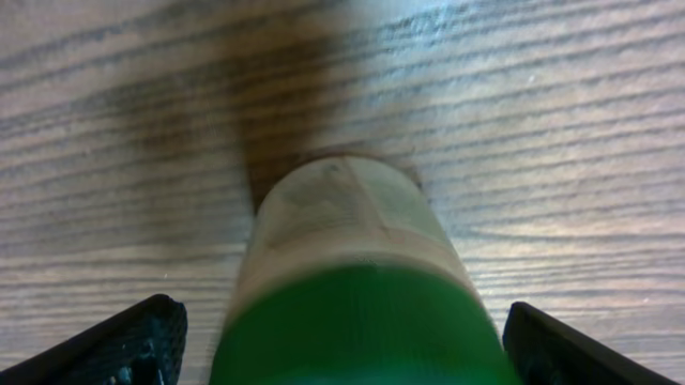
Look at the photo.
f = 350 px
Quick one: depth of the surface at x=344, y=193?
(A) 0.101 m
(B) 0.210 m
(A) 0.101 m
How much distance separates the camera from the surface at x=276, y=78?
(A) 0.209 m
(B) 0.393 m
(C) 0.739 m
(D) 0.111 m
(D) 0.111 m
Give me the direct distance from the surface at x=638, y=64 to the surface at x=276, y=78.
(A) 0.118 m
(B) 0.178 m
(A) 0.118 m
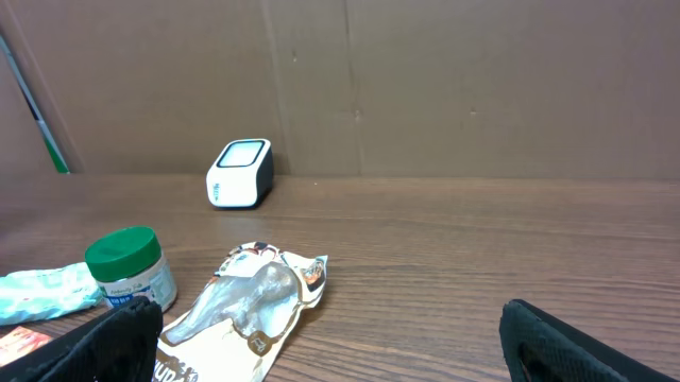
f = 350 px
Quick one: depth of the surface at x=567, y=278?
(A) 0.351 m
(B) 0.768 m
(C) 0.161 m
(A) 0.351 m
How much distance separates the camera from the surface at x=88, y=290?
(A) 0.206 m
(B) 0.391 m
(B) 0.391 m
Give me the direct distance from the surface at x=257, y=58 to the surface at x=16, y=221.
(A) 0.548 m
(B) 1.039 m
(A) 0.548 m
